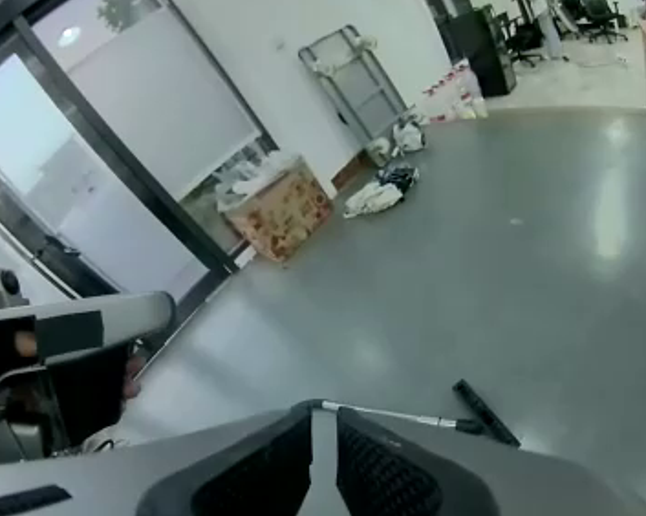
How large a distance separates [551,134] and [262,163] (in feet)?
6.23

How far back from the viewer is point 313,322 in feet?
4.08

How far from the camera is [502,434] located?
535 millimetres

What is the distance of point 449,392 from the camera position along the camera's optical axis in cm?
72.0

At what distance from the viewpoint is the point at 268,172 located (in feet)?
5.71

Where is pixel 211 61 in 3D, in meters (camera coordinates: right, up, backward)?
(-0.790, 1.400, -1.676)

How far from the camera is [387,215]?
1.61 metres

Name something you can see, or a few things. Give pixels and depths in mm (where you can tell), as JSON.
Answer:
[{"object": "wand", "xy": [451, 423]}, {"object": "nozzle", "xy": [487, 414], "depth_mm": 588}]

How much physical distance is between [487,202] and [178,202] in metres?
1.91

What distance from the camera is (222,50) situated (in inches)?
61.67

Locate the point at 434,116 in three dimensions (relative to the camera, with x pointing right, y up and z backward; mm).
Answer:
(1083, 1401, -2453)

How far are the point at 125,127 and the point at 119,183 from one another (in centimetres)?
37.4

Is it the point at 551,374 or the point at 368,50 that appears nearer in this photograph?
the point at 551,374

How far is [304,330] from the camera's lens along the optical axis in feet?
4.07

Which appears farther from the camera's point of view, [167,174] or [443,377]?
[167,174]

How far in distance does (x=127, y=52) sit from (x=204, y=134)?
78.6 cm

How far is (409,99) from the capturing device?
2.35 metres

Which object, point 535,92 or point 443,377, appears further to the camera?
point 535,92
